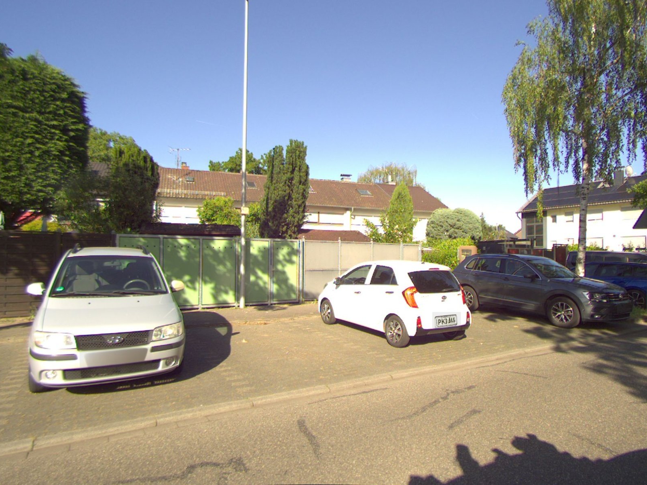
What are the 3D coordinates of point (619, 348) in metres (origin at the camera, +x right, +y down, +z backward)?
(5.45, 1.88, -7.40)

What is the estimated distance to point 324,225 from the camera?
3287 cm

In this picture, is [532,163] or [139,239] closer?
[139,239]

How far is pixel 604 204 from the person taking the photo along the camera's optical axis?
123 ft

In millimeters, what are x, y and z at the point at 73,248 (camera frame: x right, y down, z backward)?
(-5740, 129, -9055)

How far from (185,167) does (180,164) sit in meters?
0.50

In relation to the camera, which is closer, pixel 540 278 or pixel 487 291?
pixel 540 278

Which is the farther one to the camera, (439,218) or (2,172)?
(439,218)

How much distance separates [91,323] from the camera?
4.50 m

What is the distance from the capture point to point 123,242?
410 inches

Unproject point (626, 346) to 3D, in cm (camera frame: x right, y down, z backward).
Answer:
(570, 189, -756)

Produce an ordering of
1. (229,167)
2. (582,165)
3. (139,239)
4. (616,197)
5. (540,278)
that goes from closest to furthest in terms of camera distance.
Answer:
(540,278) → (139,239) → (582,165) → (616,197) → (229,167)

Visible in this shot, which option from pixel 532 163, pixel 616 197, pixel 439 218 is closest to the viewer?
pixel 532 163

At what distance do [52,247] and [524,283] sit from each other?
37.0 feet

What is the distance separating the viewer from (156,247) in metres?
9.95

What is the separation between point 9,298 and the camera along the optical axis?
27.5ft

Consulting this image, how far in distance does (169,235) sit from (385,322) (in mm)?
6805

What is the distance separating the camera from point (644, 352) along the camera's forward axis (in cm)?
702

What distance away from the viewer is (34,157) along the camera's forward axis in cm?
1347

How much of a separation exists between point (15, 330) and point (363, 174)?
41.2 m

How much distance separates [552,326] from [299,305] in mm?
6644

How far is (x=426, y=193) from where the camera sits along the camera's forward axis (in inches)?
1572

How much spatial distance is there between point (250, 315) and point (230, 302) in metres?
0.94
